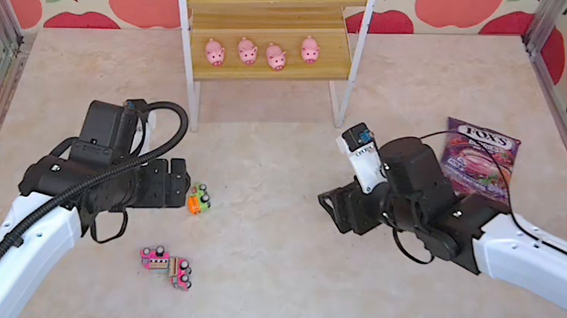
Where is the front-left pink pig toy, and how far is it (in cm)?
(214, 52), 95.8 cm
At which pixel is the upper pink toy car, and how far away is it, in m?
(157, 260), 0.882 m
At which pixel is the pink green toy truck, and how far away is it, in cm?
(180, 269), 87.4 cm
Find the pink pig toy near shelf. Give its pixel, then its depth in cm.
(310, 49), 96.3 cm
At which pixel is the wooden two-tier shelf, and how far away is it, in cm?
(280, 1), 82.3 cm
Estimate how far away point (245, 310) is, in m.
0.860
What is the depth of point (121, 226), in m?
0.721
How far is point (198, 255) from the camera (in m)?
0.920
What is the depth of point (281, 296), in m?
0.877
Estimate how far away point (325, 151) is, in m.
1.053
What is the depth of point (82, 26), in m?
1.264
